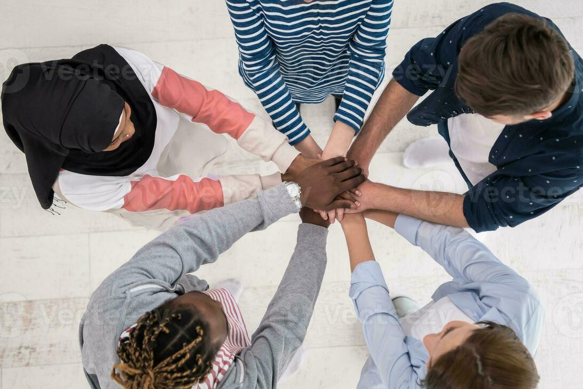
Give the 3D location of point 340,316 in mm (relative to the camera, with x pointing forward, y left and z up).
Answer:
(2166, -222, -544)

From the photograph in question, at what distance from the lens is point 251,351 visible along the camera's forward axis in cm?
132

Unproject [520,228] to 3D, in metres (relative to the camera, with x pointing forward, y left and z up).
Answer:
(2.12, -1.02, -0.15)

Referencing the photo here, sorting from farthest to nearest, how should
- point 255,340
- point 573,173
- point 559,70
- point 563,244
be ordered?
1. point 563,244
2. point 255,340
3. point 573,173
4. point 559,70

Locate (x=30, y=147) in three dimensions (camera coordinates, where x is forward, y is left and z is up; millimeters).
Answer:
(1377, 698, 125)

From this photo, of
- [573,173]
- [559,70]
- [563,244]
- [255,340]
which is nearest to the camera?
[559,70]

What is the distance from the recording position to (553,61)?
0.98 m

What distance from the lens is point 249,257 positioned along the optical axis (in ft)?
7.23

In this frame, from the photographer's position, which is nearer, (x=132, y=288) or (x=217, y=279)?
(x=132, y=288)

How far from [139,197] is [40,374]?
1174mm

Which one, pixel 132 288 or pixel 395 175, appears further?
pixel 395 175

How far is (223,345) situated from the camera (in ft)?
4.56

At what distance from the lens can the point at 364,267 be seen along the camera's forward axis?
1.48 metres

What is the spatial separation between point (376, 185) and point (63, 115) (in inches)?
36.8

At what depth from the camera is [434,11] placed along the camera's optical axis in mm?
2254

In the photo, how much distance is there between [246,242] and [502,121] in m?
1.35

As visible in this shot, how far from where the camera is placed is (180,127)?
1.80 m

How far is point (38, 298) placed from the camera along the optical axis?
7.39ft

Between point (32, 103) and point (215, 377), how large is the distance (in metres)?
0.83

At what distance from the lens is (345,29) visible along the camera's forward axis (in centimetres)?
137

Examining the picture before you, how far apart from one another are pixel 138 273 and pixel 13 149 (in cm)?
143

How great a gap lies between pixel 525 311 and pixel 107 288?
3.51 ft

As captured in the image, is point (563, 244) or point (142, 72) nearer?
point (142, 72)
